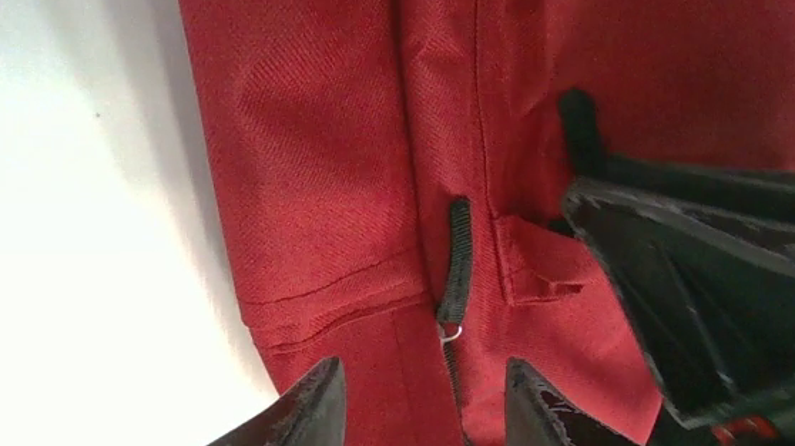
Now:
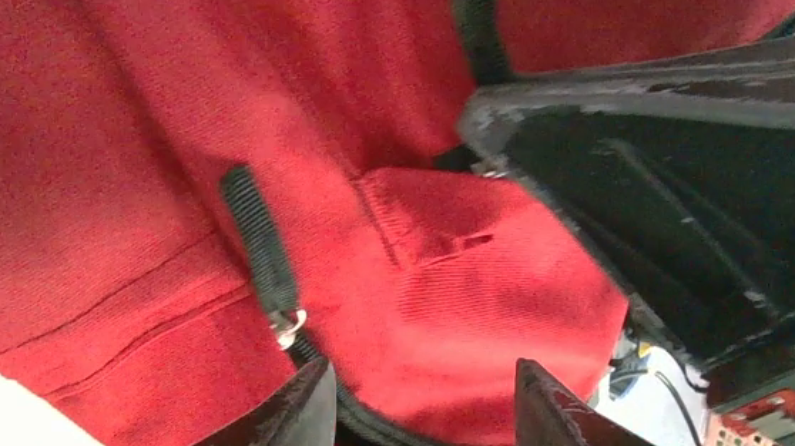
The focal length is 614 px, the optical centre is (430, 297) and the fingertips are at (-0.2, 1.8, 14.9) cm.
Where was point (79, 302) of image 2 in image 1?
[324, 277]
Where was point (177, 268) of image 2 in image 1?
[388, 268]
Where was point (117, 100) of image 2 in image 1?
[399, 133]
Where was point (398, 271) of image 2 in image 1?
[503, 301]
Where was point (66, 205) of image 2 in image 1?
[349, 200]
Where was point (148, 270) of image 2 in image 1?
[372, 264]
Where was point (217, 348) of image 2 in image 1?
[386, 341]
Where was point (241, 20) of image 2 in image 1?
[476, 94]
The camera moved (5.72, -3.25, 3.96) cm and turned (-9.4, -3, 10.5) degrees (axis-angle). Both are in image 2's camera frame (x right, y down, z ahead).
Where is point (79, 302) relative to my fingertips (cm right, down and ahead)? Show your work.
Same point in image 1: (324, 277)
Lens distortion: small
Without the rotation = (324, 277) rotated by (9.4, 3, -10.5) degrees = (344, 193)
Shift in x = 344 − 79 = 265 px
Pixels from centre = 344 − 430 = -86 px
Depth = (focal length × move right − pixels from centre × move ahead) ÷ shift = (614 × 5.72 − (-86) × 3.96) ÷ 265 = (3512.08 − (-340.56)) ÷ 265 = 3852.64 ÷ 265 = 14.5 cm
Right of the camera = (x − centre x) × depth ÷ focal length = (79 − 430) × 14.5 ÷ 614 = -8.3 cm
Down from the camera = (y − centre y) × depth ÷ focal length = (302 − 297) × 14.5 ÷ 614 = 0.1 cm
From the fingertips = (right, down, depth) − fingertips = (-8.3, 0.1, 14.5) − (-0.2, 1.8, 14.9) = (-8.1, -1.7, -0.4) cm
Between the fingers? no
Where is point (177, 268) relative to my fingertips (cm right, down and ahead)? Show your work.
Same point in image 1: (388, 268)
Lens distortion: small
Without the rotation = (388, 268) rotated by (9.4, 3, -10.5) degrees = (406, 171)
Shift in x = 406 − 177 = 229 px
Pixels from centre = 406 − 430 = -24 px
Depth = (focal length × move right − pixels from centre × move ahead) ÷ shift = (614 × 5.72 − (-24) × 3.96) ÷ 229 = (3512.08 − (-95.04)) ÷ 229 = 3607.12 ÷ 229 = 15.8 cm
Right of the camera = (x − centre x) × depth ÷ focal length = (177 − 430) × 15.8 ÷ 614 = -6.5 cm
Down from the camera = (y − centre y) × depth ÷ focal length = (268 − 297) × 15.8 ÷ 614 = -0.7 cm
From the fingertips = (right, down, depth) − fingertips = (-6.5, -0.7, 15.8) − (-0.2, 1.8, 14.9) = (-6.3, -2.5, 0.9) cm
Between the fingers? no
